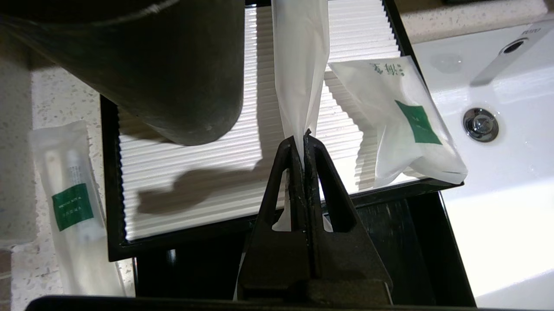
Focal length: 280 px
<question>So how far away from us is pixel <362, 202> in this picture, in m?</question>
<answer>I'd say 0.169 m.</answer>
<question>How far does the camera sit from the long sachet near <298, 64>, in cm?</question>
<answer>12.7 cm or so.</answer>
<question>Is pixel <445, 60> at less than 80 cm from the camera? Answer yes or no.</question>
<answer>yes</answer>
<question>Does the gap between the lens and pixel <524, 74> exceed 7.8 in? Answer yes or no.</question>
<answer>yes</answer>
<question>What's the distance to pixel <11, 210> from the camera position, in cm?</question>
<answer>The camera is 19.4 cm from pixel <11, 210>.</answer>
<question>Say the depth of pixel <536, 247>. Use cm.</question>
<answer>It's about 37.6 cm away.</answer>
